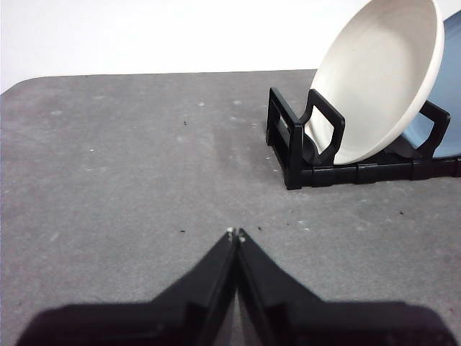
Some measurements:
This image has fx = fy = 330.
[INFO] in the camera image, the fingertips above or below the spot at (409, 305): above
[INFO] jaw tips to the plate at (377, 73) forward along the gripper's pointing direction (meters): 0.285
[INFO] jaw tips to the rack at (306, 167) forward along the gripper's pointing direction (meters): 0.242
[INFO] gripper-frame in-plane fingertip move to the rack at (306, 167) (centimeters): 7.8 to the right / 5.1 down
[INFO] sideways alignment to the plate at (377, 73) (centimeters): 15.9 to the right
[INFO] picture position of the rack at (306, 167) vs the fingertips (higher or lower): higher
